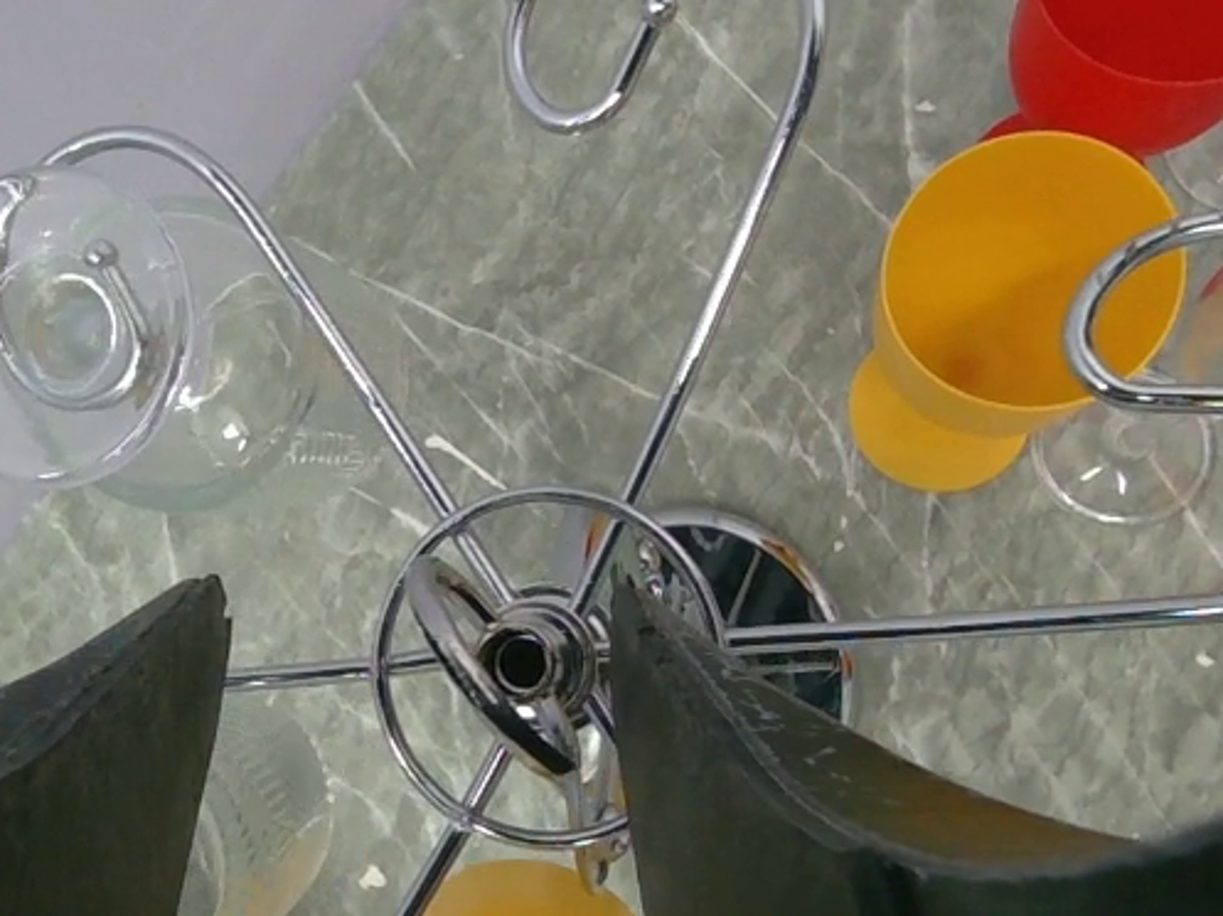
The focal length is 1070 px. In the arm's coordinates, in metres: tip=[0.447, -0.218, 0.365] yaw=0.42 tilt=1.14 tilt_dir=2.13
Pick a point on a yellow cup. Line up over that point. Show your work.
Yellow cup: pixel (1029, 208)
Where the gripper would land: (655, 695)
Offset right in the picture: about 0.139 m
Offset up in the picture: about 0.152 m
Picture right, in the arm's axes = (cos(yaw), sin(yaw)) = (cos(0.42), sin(0.42)) = (0.913, 0.408)
Picture up, in the arm's axes = (-sin(yaw), cos(yaw)) = (-0.408, 0.913)
Move = offset right * picture right + offset up * picture up = 0.139 * (0.913, 0.408) + 0.152 * (-0.408, 0.913) = (0.065, 0.195) m
New position = tip + move = (0.447, -0.218) + (0.065, 0.195) = (0.512, -0.023) m
Distance to move = sqrt(0.065^2 + 0.195^2) = 0.206 m
Lined up before moving (within 0.02 m)? 0.206 >= 0.02, so no
